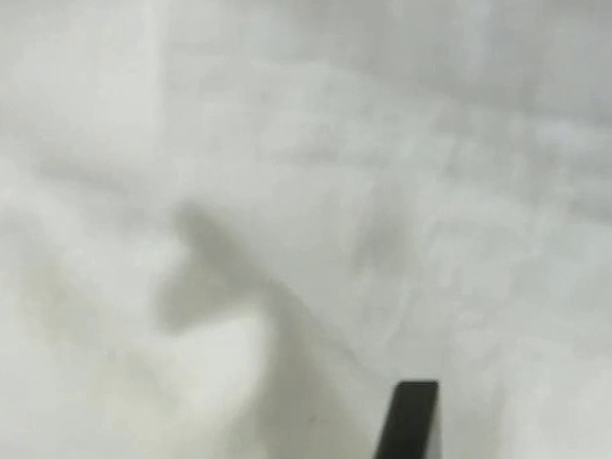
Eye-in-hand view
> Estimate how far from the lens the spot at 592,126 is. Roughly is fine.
17 cm
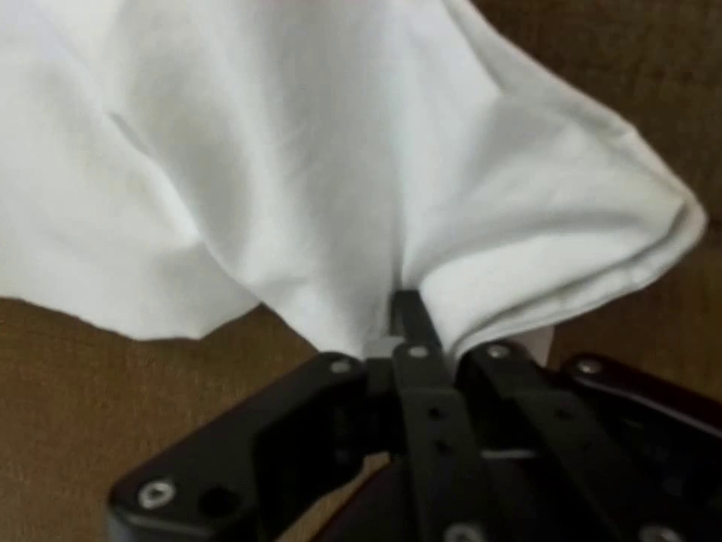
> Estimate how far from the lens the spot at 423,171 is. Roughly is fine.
15 cm
